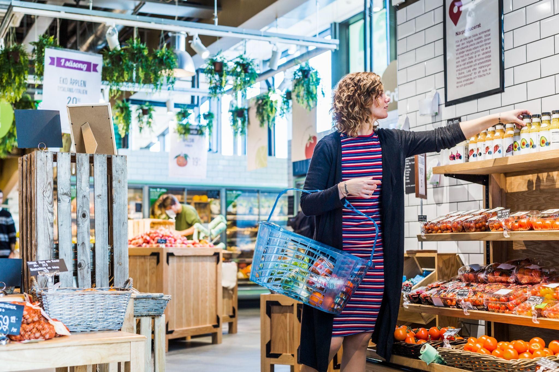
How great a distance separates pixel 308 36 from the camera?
7.52 metres

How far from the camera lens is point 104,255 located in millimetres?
2787

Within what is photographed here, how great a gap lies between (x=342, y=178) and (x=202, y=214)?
28.8 feet

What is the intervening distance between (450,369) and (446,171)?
1087mm

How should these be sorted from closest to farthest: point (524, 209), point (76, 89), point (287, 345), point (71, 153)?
point (71, 153)
point (524, 209)
point (287, 345)
point (76, 89)

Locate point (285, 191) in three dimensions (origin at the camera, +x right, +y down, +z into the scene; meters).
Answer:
(0.02, 0.02, 2.47)

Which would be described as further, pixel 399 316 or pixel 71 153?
pixel 399 316

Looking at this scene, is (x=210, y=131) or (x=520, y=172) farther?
(x=210, y=131)

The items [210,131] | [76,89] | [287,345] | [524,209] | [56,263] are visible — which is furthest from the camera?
[210,131]

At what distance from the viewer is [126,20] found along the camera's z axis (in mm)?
6516

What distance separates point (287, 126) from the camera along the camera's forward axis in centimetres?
1181

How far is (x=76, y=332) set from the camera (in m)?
2.06

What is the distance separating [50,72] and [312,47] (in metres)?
4.02

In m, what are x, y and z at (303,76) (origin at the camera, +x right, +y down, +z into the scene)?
(0.30, -1.39, 7.53)

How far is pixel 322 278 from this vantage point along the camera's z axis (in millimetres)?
2369

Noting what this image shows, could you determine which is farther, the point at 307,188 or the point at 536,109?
the point at 536,109

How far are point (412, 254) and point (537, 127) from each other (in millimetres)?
1503

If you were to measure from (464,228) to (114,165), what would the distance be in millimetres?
1811

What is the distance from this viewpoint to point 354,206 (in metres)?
2.50

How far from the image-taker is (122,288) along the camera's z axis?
7.61ft

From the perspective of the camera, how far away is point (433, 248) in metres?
4.69

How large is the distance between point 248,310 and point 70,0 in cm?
584

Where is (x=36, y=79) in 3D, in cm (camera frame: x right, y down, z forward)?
(-334, -147, 814)
